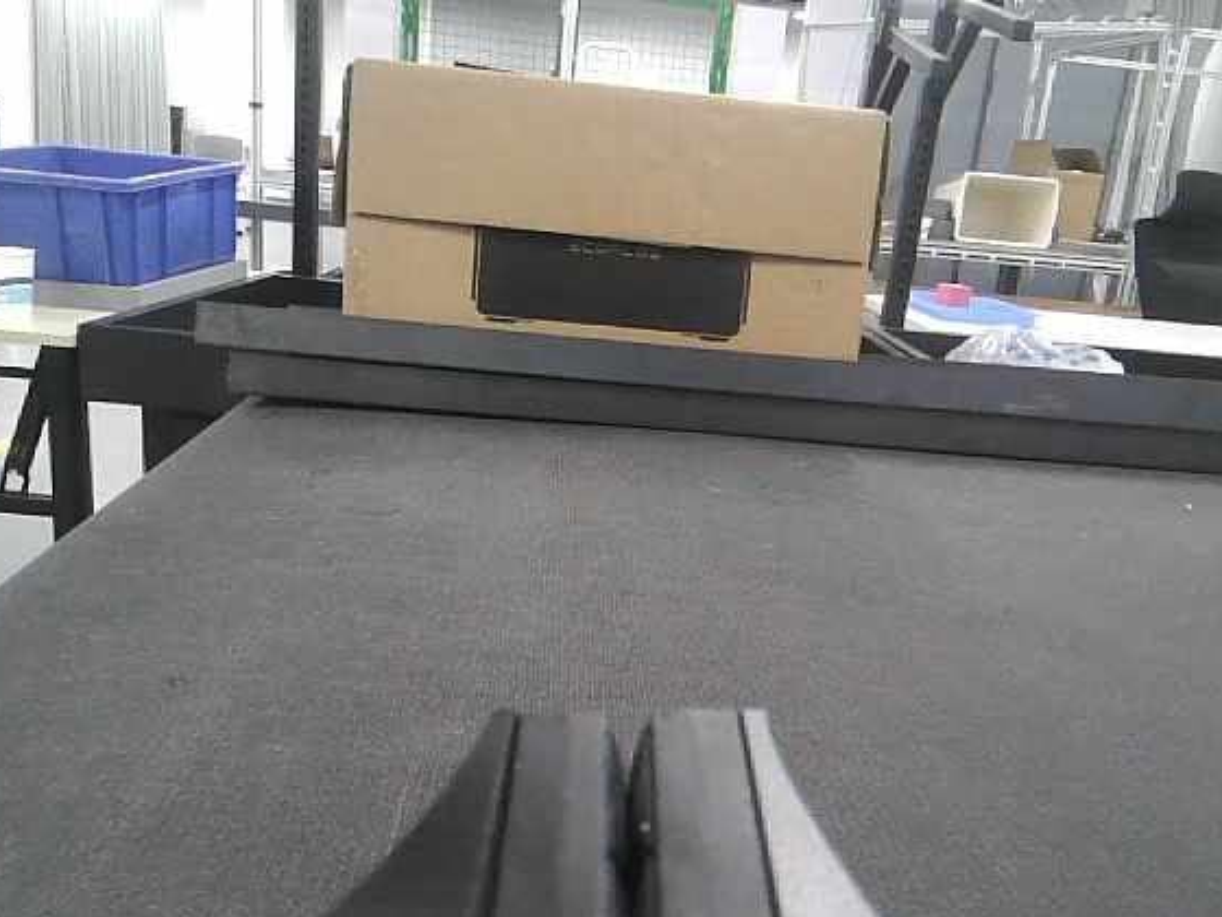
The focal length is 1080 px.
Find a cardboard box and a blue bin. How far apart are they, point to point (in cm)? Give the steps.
Cardboard box: at (601, 208), depth ≈ 91.3 cm
Blue bin: at (81, 212), depth ≈ 140.9 cm
Difference across the image ≈ 68.5 cm
Depth difference = 140.9 - 91.3 = 49.6 cm
Distance = sqrt(difference across the image^2 + depth difference^2) = sqrt(68.5^2 + 49.6^2) = 84.6 cm
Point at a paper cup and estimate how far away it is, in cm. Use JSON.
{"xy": [5, 274], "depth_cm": 133.5}
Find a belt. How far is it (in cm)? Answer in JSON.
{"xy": [852, 590], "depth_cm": 62.3}
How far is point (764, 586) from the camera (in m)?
0.613
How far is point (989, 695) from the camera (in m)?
0.510
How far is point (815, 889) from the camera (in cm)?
8.5
